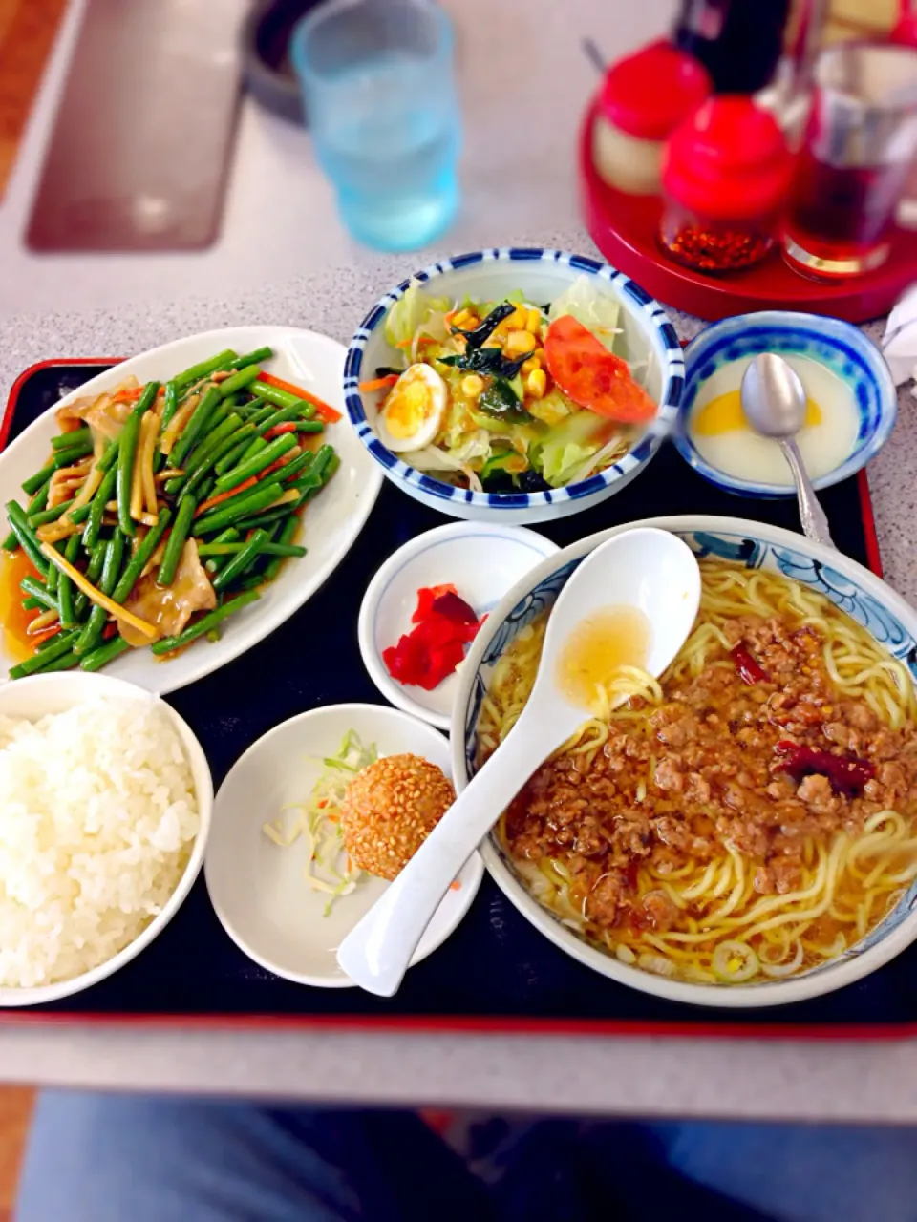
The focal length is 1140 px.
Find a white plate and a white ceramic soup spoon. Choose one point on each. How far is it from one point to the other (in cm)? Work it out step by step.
White plate: pixel (278, 873), depth ~ 43.9 cm
White ceramic soup spoon: pixel (576, 653), depth ~ 43.0 cm
Difference in the image plane ~ 14.2 cm
Depth difference = 43.9 - 43.0 = 0.9 cm
Straight-line distance = sqrt(difference in the image plane**2 + depth difference**2) = sqrt(14.2**2 + 0.9**2) = 14.2 cm
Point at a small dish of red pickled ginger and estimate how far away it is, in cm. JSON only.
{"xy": [437, 607], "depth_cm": 46.3}
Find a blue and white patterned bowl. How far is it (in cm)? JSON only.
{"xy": [535, 288], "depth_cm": 50.5}
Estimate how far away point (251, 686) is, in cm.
46.9
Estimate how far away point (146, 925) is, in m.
0.421
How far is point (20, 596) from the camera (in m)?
0.496
